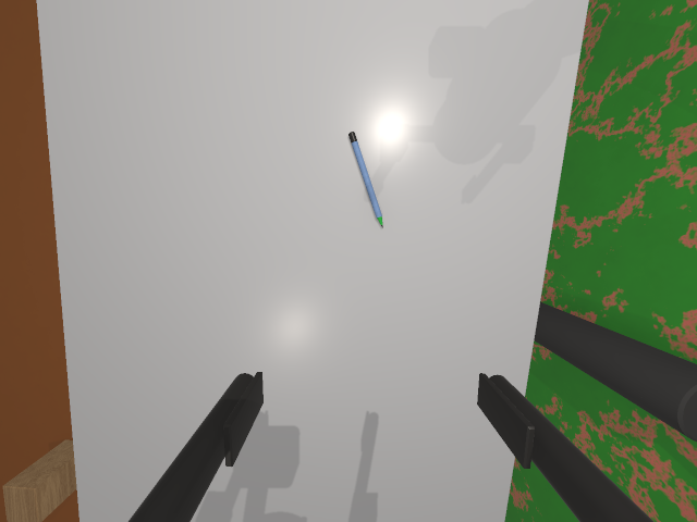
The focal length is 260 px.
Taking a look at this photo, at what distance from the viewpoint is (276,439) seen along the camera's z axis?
1.173ft

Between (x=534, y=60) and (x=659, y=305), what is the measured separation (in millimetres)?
423

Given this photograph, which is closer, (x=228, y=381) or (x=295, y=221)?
(x=295, y=221)

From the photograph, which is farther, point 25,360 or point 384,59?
point 25,360

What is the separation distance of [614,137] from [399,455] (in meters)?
0.682

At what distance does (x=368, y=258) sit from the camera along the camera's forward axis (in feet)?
1.059

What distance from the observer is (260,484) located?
1.204 ft

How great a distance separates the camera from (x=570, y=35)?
28.7 centimetres

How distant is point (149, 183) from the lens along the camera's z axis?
12.46 inches

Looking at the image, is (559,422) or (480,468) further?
(559,422)

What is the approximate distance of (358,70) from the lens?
29.6 centimetres

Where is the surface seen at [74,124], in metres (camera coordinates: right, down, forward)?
(-0.325, -0.162, 0.310)

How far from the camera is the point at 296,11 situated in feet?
0.949

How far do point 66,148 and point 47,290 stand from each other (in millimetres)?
1454

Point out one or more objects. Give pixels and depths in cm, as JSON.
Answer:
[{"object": "pen", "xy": [365, 176], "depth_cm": 30.3}]

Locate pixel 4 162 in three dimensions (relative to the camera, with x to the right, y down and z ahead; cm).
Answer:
(-153.2, -44.0, 116.3)

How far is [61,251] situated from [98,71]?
22.3 centimetres

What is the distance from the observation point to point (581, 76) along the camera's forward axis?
58.4cm
